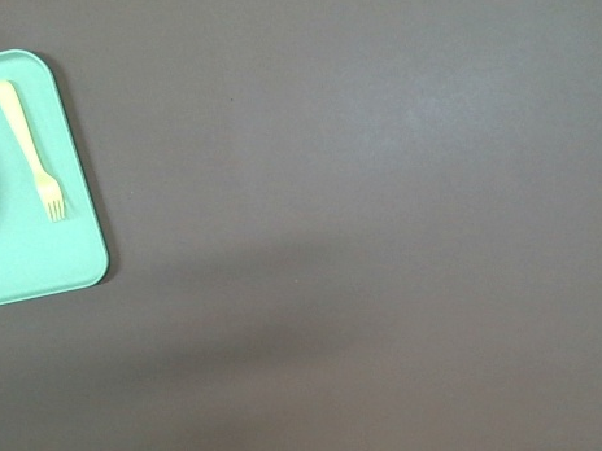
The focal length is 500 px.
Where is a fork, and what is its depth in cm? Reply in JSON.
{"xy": [48, 188], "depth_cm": 56.7}
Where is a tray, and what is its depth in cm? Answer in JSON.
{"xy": [14, 255], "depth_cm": 58.5}
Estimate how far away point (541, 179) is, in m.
0.57
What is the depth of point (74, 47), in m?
0.54
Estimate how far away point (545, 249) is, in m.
0.58
